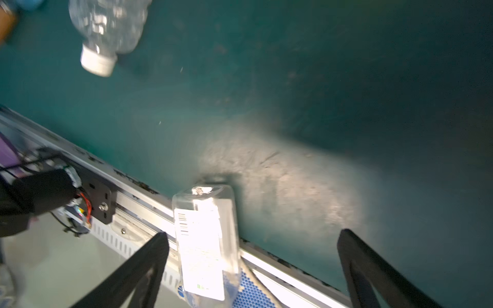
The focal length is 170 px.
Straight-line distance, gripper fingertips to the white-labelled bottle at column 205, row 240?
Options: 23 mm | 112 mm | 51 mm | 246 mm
112 mm
